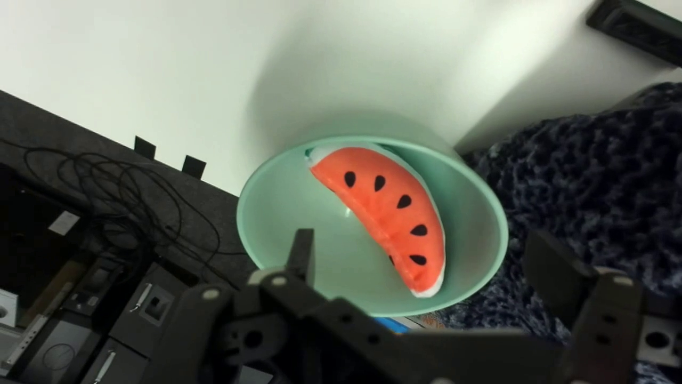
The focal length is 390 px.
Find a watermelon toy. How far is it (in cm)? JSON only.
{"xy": [392, 205], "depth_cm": 26.4}
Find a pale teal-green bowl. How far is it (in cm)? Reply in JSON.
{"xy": [255, 214], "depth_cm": 25.4}
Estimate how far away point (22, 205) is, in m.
1.43
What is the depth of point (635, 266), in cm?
16.5
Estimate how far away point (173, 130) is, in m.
0.32
